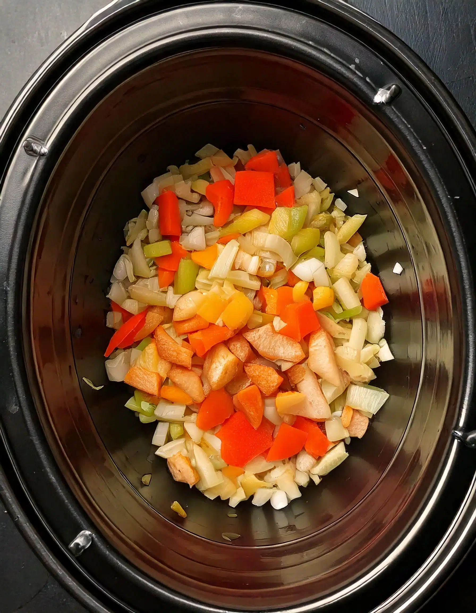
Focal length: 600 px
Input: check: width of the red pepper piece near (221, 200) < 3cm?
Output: yes
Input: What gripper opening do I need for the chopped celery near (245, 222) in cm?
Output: roughly 1.1cm
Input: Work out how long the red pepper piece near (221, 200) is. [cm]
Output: roughly 2.6cm
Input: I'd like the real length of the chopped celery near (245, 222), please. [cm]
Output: roughly 2.9cm
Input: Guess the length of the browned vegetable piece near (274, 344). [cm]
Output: roughly 3.6cm
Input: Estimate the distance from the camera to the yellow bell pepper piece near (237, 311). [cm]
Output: roughly 32.8cm
